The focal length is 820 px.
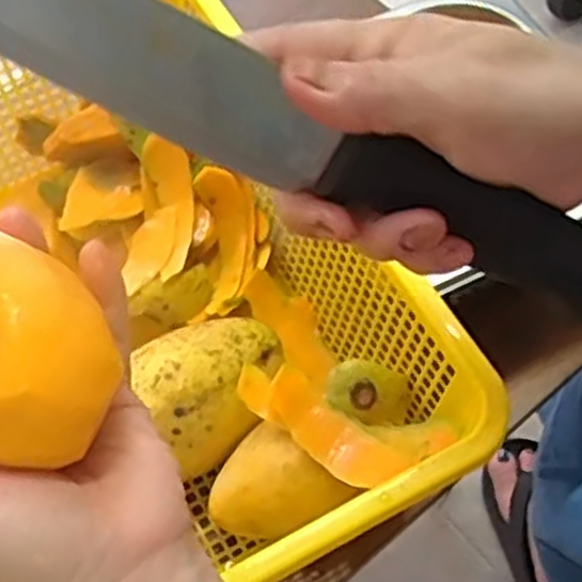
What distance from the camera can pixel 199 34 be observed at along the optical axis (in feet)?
0.824

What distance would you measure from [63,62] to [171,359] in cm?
17.7

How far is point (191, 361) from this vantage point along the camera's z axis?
0.398 metres

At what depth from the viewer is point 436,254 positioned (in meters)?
0.274

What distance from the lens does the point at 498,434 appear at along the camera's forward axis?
0.328m

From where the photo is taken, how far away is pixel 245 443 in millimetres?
394

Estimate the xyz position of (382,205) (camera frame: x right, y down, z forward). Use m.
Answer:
(0.031, -0.028, 0.282)

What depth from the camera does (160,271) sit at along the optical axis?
46.4 centimetres

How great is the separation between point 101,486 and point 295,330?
228 mm

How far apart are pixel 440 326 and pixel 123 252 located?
206 millimetres

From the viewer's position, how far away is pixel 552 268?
0.289 meters

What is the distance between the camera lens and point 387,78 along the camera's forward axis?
0.245 metres

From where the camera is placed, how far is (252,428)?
400mm

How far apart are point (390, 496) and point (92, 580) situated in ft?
0.420

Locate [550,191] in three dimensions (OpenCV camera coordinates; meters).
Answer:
(0.085, -0.031, 0.274)

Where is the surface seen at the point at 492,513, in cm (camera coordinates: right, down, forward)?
(21.6, 23.9, 85.9)

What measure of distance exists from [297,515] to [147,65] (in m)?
0.213
